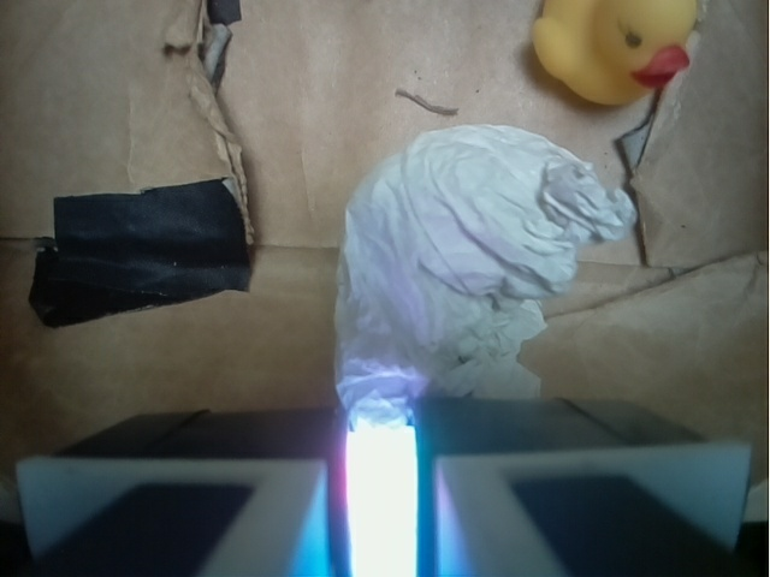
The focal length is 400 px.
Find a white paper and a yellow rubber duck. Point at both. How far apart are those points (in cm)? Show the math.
White paper: pixel (469, 257), depth ≈ 7.4 cm
Yellow rubber duck: pixel (616, 46), depth ≈ 6.9 cm
Difference across the image ≈ 4.8 cm
Depth difference = 7.4 - 6.9 = 0.5 cm
Straight-line distance = √(difference across the image² + depth difference²) = √(4.8² + 0.5²) = 4.8 cm
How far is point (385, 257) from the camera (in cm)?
7.7
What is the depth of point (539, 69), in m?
0.088
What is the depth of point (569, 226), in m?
0.075
